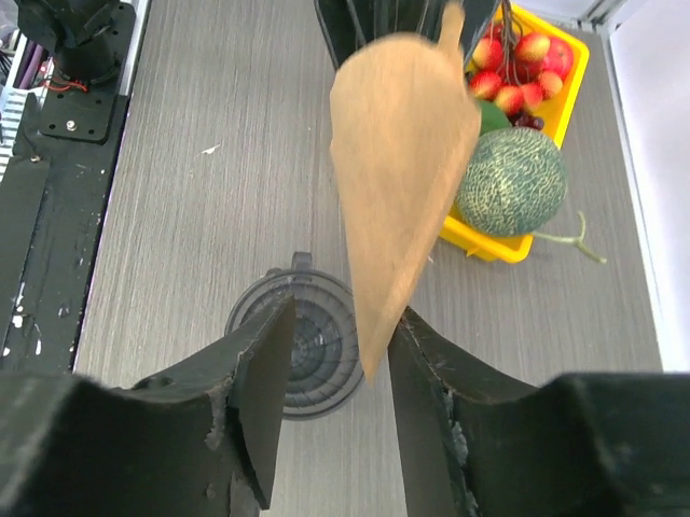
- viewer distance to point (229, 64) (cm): 54.5
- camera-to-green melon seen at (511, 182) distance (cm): 41.0
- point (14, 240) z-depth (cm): 42.9
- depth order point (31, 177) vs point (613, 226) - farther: point (613, 226)
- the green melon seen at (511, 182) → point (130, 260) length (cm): 40.2
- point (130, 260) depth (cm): 45.1
